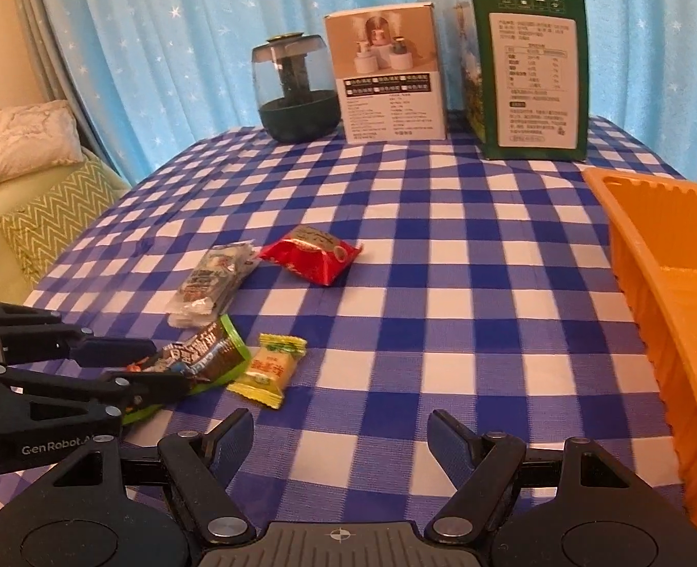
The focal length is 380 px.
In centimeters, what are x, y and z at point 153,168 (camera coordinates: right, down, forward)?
(-66.8, -41.4, 118.0)

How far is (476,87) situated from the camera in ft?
1.177

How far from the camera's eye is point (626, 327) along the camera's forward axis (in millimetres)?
192

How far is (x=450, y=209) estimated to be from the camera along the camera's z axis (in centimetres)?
31.8

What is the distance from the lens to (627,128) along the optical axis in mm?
555

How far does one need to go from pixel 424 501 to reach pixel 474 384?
6.7 cm

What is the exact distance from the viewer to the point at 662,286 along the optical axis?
0.129 meters

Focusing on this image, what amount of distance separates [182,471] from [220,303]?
0.650 feet

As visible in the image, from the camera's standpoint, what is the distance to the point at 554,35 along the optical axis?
28.9 cm

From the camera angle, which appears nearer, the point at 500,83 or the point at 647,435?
the point at 647,435

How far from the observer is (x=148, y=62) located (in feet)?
3.001

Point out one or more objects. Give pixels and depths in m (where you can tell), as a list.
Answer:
- checked table (469,298): 0.234 m
- yellow candy (270,365): 0.205 m
- orange bin (658,298): 0.127 m
- clear packet (211,282)

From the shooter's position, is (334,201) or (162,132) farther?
(162,132)

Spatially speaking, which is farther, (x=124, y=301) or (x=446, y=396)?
(x=124, y=301)

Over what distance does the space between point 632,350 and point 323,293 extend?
0.202 meters

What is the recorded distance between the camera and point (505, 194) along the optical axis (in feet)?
1.064

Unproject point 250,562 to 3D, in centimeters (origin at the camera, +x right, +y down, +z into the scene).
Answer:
(-1.4, 4.0, 4.4)

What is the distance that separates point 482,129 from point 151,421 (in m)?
0.408
